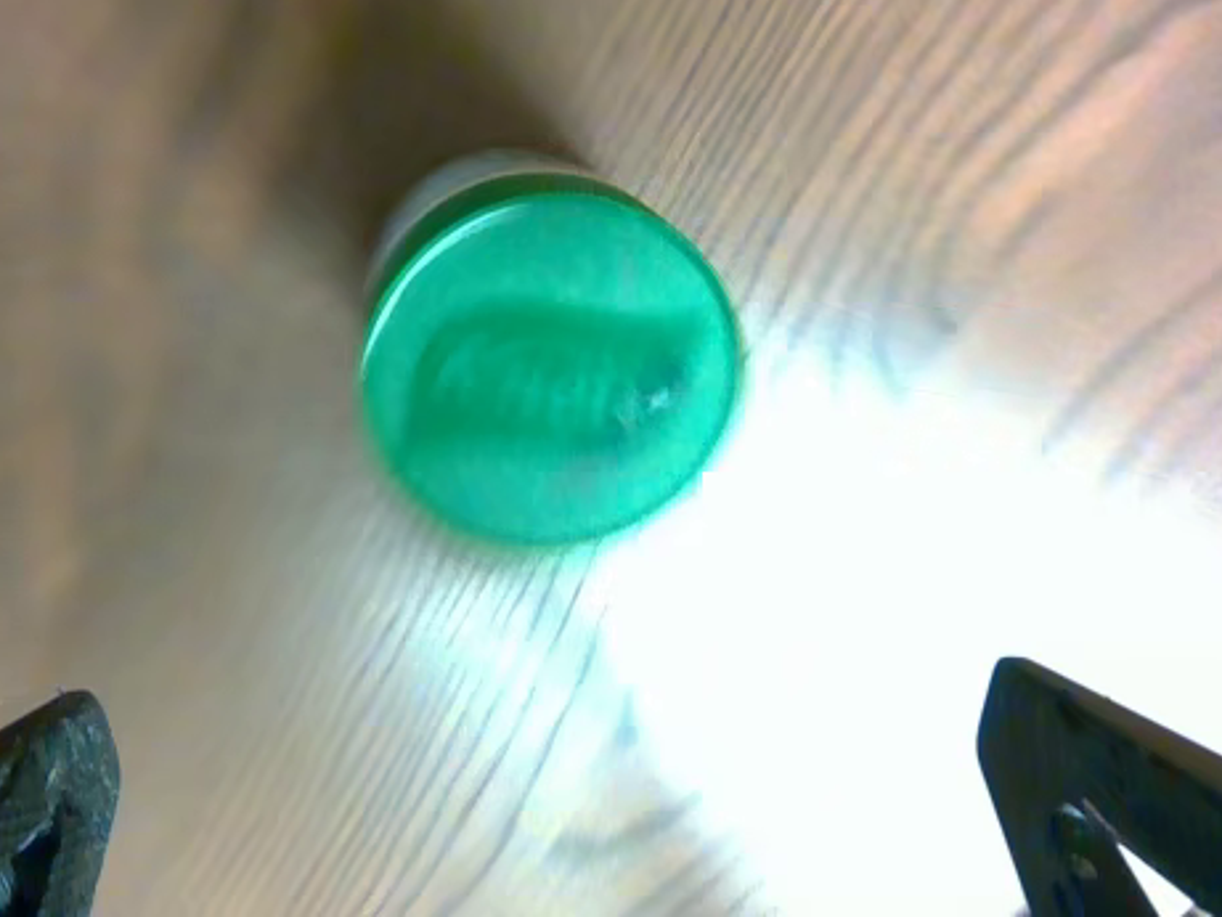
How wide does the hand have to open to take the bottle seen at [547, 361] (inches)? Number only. 2.6
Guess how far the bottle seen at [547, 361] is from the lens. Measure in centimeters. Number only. 14.8
